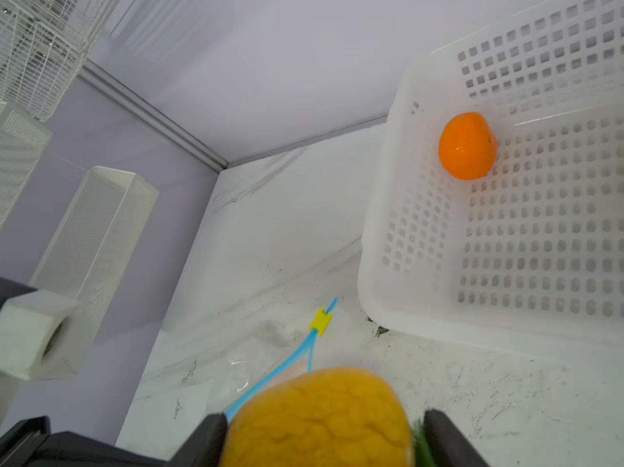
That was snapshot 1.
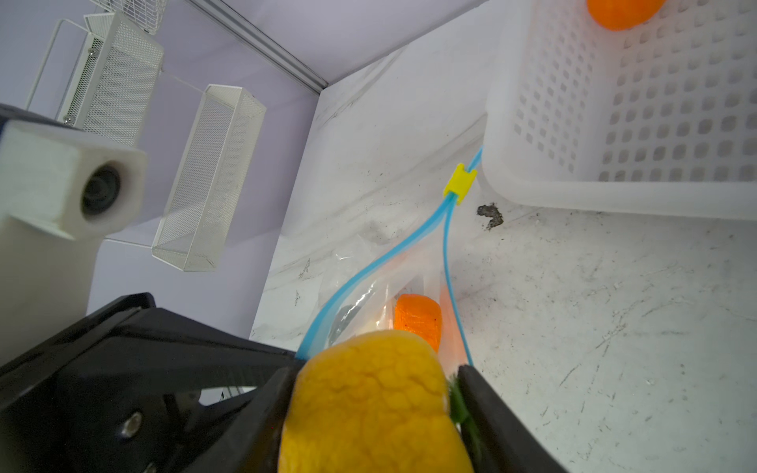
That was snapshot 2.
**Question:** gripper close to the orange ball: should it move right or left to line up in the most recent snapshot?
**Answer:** right

